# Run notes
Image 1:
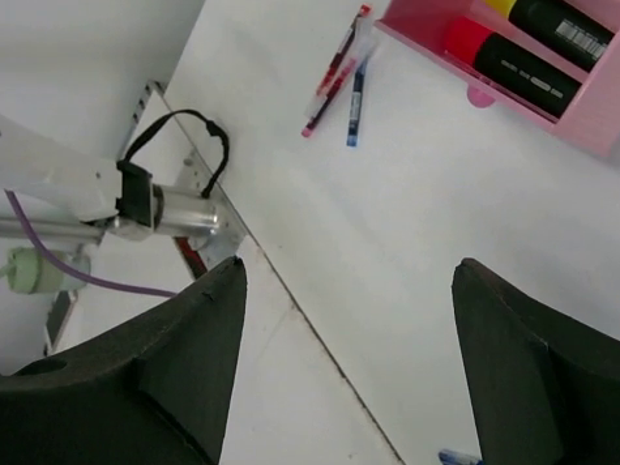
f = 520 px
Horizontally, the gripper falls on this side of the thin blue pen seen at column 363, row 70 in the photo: left
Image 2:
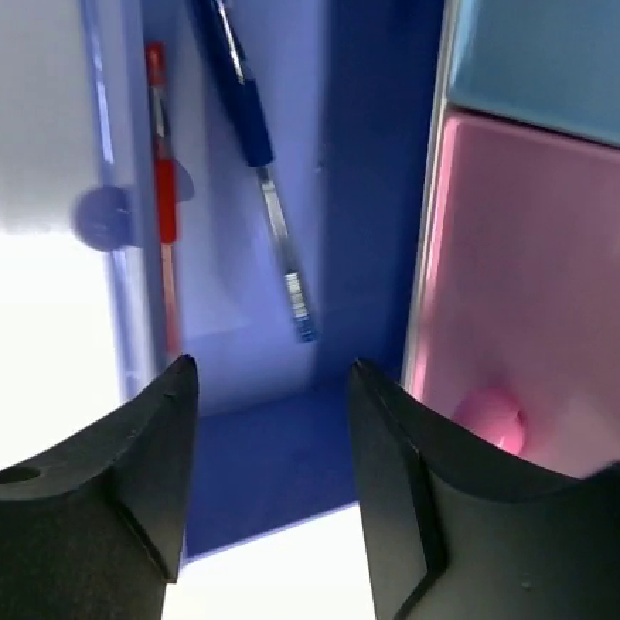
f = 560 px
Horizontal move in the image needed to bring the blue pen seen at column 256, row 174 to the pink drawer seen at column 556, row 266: right.
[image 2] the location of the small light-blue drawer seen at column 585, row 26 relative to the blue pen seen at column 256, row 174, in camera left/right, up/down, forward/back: 65 millimetres right, 5 millimetres up and 111 millimetres back
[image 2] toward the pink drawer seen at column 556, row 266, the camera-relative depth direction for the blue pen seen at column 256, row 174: closer
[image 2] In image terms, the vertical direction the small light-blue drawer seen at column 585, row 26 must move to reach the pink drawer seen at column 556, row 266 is down.
